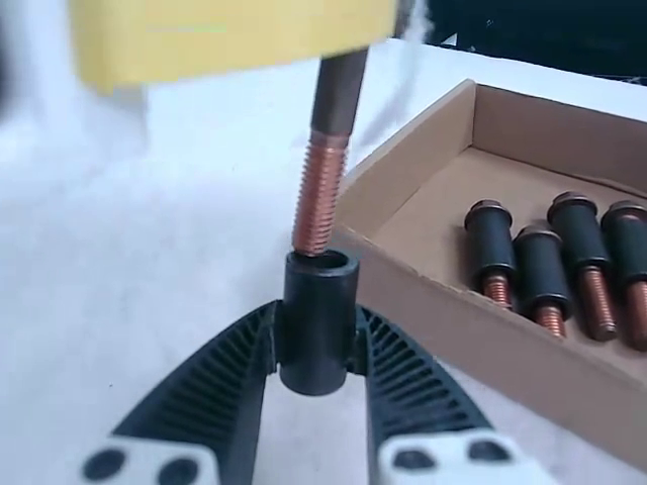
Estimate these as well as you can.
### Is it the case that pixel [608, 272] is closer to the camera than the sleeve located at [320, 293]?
no

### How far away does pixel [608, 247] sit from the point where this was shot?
8.4 inches

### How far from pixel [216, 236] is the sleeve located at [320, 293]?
5.8 inches

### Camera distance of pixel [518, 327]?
6.1 inches

